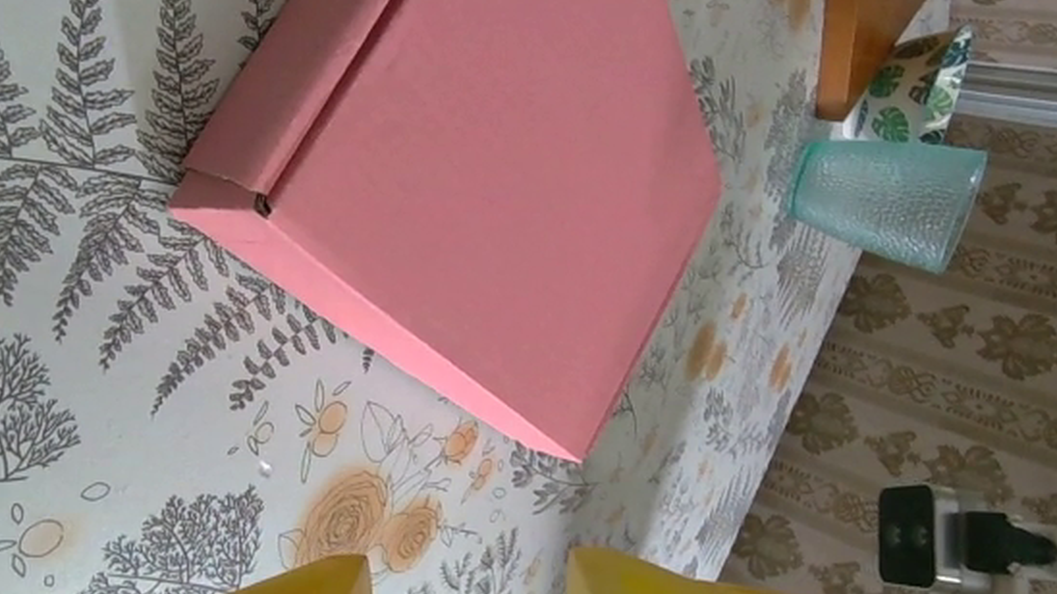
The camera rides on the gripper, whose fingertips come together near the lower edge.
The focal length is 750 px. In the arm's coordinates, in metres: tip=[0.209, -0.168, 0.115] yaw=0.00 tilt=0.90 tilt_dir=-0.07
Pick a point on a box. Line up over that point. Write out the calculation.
Box: at (471, 139)
Spot straight below the gripper: (70, 337)
Offset right in the picture ≈ 0.088 m
Offset up in the picture ≈ 0.025 m
Picture right, in the arm's axes = (cos(yaw), sin(yaw)) = (cos(0.00), sin(0.00)) = (1.000, 0.000)
Picture up, in the arm's axes = (-sin(yaw), cos(yaw)) = (0.000, 1.000)
Move = offset right × picture right + offset up × picture up = 0.088 × (1.000, 0.000) + 0.025 × (0.000, 1.000) = (0.088, 0.025) m
Target = tip + move = (0.209, -0.168) + (0.088, 0.025) = (0.297, -0.143) m
Length of the move = √(0.088² + 0.025²) = 0.091 m
Lined up before the move (within 0.02 m)? 0.091 ≥ 0.02, so no
